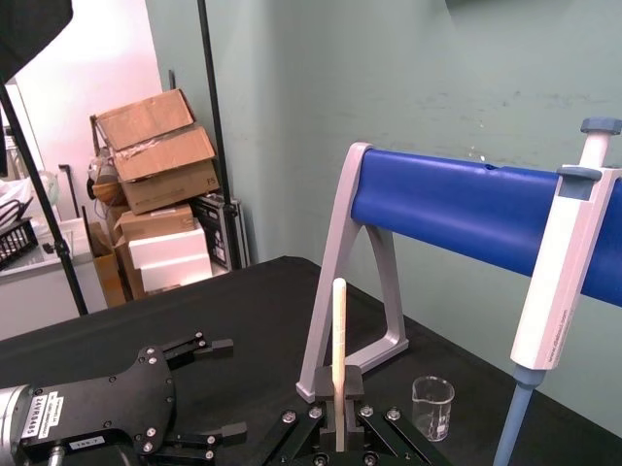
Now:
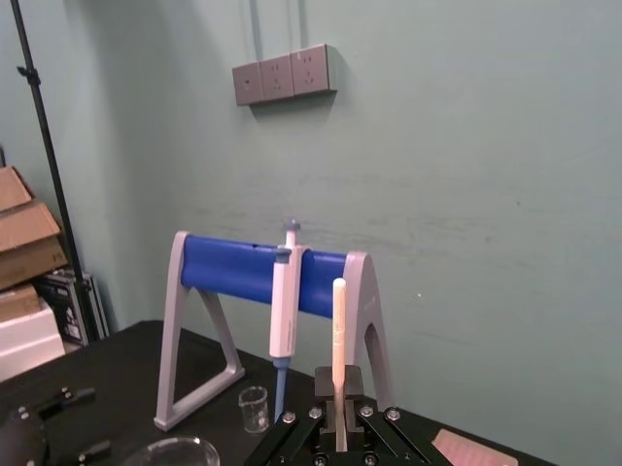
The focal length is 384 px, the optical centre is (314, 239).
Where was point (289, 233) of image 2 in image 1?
[596, 141]
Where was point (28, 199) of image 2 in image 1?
[190, 122]
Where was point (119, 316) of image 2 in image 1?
[260, 245]
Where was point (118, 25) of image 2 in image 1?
out of view
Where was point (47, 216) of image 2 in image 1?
[204, 140]
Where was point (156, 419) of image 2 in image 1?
[299, 386]
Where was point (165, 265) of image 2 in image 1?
[311, 199]
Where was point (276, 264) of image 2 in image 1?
[560, 199]
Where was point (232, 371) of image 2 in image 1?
[394, 341]
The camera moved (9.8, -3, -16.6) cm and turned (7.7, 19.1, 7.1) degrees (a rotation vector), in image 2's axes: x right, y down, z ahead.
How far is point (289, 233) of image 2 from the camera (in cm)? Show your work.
Same point in image 1: (596, 141)
Lens distortion: small
With the camera's turn undone = (596, 141) rotated by (-7.7, -19.1, -7.1) degrees = (420, 184)
Parallax in x = 420 - 289 = 131 px
Pixels from centre = 420 - 314 = 106 px
Depth = (focal length · move right - pixels from centre · move ahead) / parallax = (384 · 9.8 - 106 · (-16.6)) / 131 = (3763.2 - (-1759.6)) / 131 = 5522.8 / 131 = 42.2 cm
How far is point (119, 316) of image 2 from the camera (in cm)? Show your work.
Same point in image 1: (260, 245)
Lens distortion: small
With the camera's turn undone = (260, 245) rotated by (-7.7, -19.1, -7.1) degrees = (121, 317)
Parallax in x = 121 - 119 = 2 px, too small to triangulate
Estimated depth ≈ 163.6 cm
